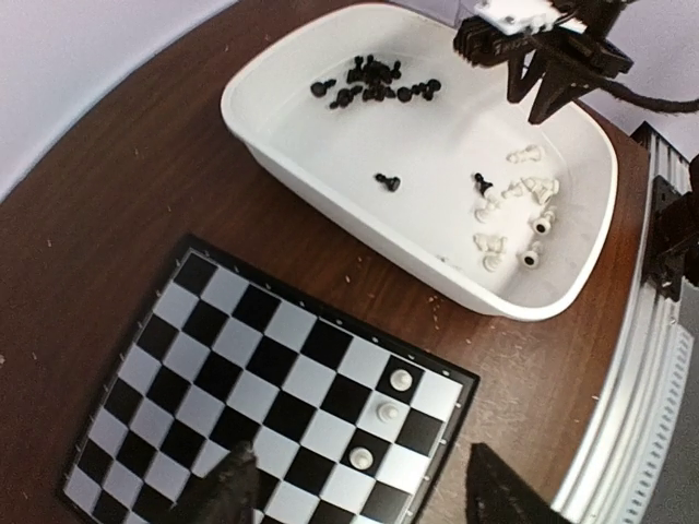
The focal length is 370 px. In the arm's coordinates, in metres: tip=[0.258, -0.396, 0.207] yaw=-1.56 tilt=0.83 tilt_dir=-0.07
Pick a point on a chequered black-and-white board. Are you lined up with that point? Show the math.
Chequered black-and-white board: at (236, 357)
Where the gripper would land if it went straight down: (341, 437)
Gap right in the image: about -0.082 m
Gap up in the image: about 0.058 m
Image right, in the arm's axes = (cos(yaw), sin(yaw)) = (cos(-1.56), sin(-1.56)) = (0.011, -1.000)
Image up, in the arm's axes = (-sin(yaw), cos(yaw)) = (1.000, 0.011)
Move = gap right * image right + gap up * image up = -0.082 * (0.011, -1.000) + 0.058 * (1.000, 0.011) = (0.057, 0.083) m
Target = tip + move = (0.258, -0.396) + (0.057, 0.083) = (0.315, -0.313) m
Length of the move = sqrt(0.057^2 + 0.083^2) = 0.101 m
Lined up (within 0.02 m)? 0.101 >= 0.02, so no
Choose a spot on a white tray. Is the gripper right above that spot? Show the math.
White tray: at (326, 153)
Where the gripper would land if it went straight down: (341, 437)
Gap right in the image: about -0.022 m
Gap up in the image: about 0.266 m
Image right, in the arm's axes = (cos(yaw), sin(yaw)) = (cos(-1.56), sin(-1.56)) = (0.011, -1.000)
Image up, in the arm's axes = (-sin(yaw), cos(yaw)) = (1.000, 0.011)
Move = gap right * image right + gap up * image up = -0.022 * (0.011, -1.000) + 0.266 * (1.000, 0.011) = (0.266, 0.025) m
Target = tip + move = (0.258, -0.396) + (0.266, 0.025) = (0.524, -0.371) m
Length of the move = sqrt(0.266^2 + 0.025^2) = 0.267 m
Lined up (within 0.02 m)? 0.267 >= 0.02, so no
